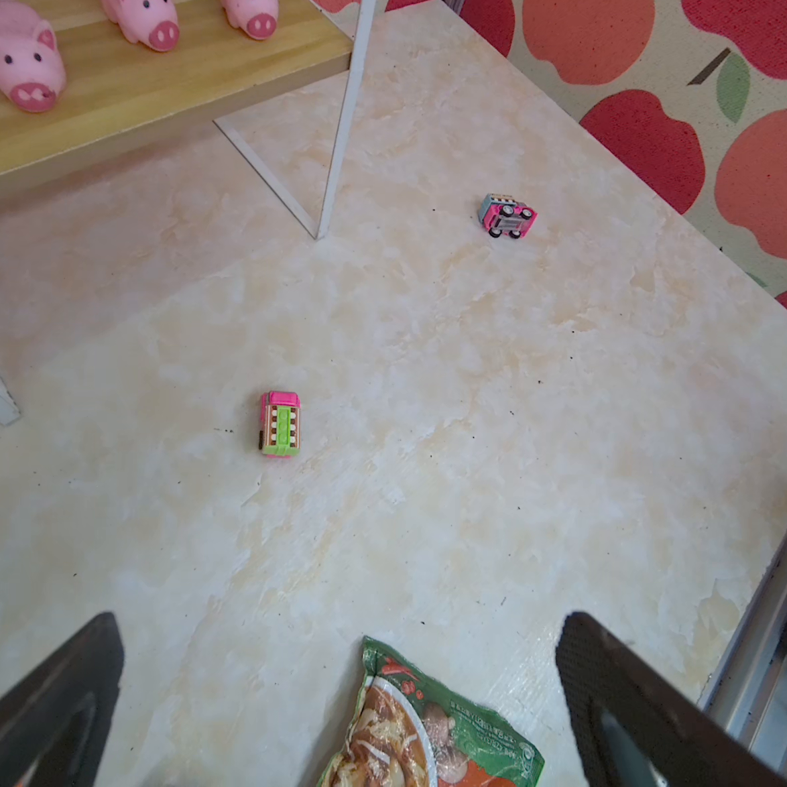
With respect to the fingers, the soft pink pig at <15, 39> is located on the left.
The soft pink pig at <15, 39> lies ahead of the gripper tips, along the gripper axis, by 176 mm.
